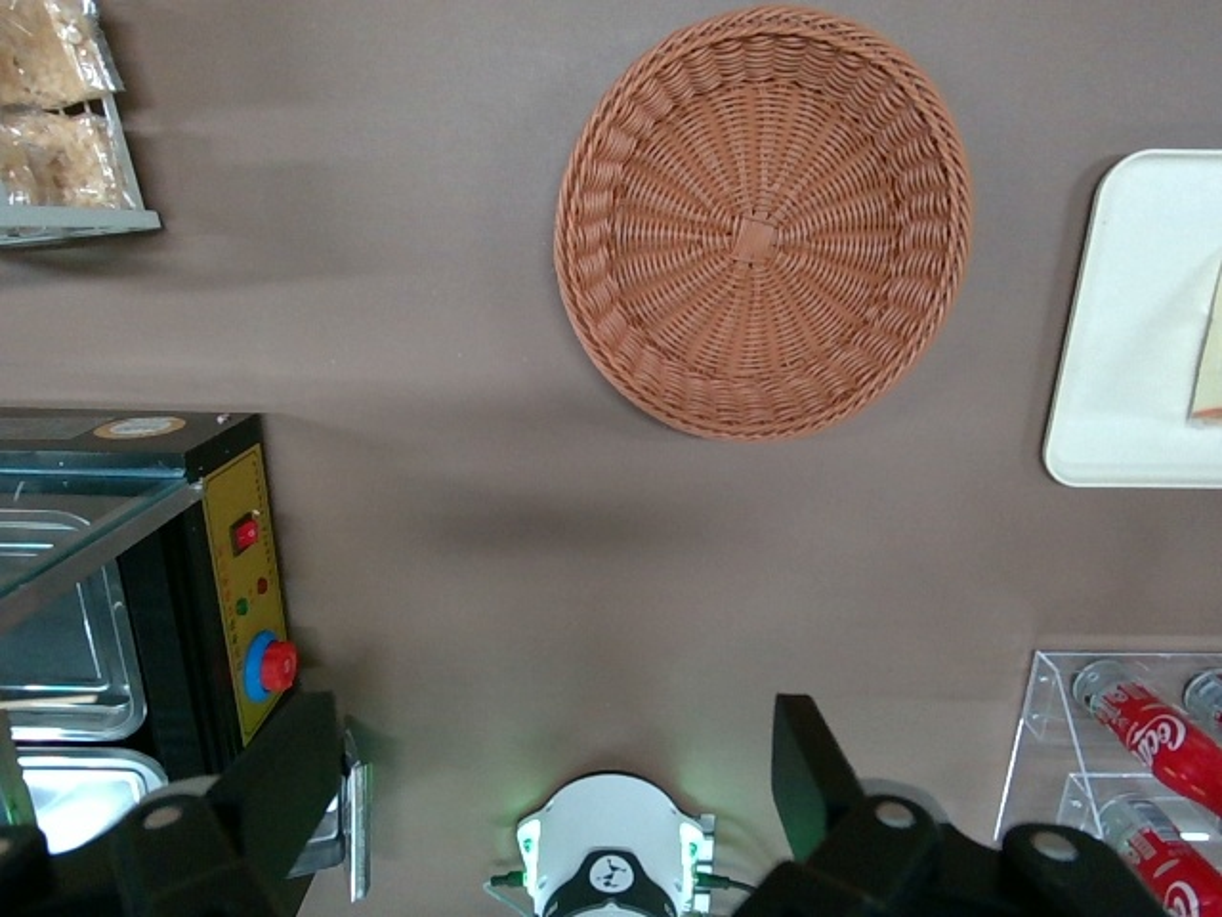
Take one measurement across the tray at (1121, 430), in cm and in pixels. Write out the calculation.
True size ≈ 26.8 cm
Edges: (1133, 155), (1133, 486)
Size in the image = 486 − 155 = 331 px
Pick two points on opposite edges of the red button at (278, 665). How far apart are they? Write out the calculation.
True size ≈ 3.9 cm
Edges: (278, 642), (278, 690)
Size in the image = 690 − 642 = 48 px
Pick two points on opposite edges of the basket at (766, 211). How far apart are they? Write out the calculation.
True size ≈ 28.7 cm
Edges: (558, 223), (969, 223)
Size in the image = 969 − 558 = 411 px
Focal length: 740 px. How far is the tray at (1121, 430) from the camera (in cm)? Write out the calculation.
Depth = focal length × true size ÷ size in the image = 740 × 26.8 ÷ 331 = 59.9 cm
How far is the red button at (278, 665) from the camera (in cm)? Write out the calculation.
Depth = focal length × true size ÷ size in the image = 740 × 3.9 ÷ 48 = 60.1 cm
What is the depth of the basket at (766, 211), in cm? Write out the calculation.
Depth = focal length × true size ÷ size in the image = 740 × 28.7 ÷ 411 = 51.7 cm
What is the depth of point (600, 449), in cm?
62.9
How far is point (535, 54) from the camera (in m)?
0.534
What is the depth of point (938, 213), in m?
0.526
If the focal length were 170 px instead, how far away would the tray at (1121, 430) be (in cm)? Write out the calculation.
Depth = focal length × true size ÷ size in the image = 170 × 26.8 ÷ 331 = 13.8 cm
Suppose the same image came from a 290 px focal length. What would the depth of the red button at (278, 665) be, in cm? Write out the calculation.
Depth = focal length × true size ÷ size in the image = 290 × 3.9 ÷ 48 = 23.6 cm
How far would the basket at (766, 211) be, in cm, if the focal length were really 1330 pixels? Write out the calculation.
Depth = focal length × true size ÷ size in the image = 1330 × 28.7 ÷ 411 = 92.9 cm
